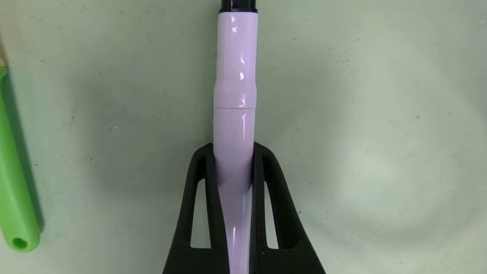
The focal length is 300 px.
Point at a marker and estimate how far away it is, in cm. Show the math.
Location: (234, 90)
Endpoints: (214, 148), (253, 149)
Span in the image = √((253 − 214)² + (149 − 148)²) = 39 px
Physical span ≈ 1.9 cm
Depth = focal length × physical span ÷ span in the image = 300 × 1.9 ÷ 39 = 14.6 cm
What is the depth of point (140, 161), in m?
0.13
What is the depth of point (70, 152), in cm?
12.7
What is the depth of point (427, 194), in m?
0.14
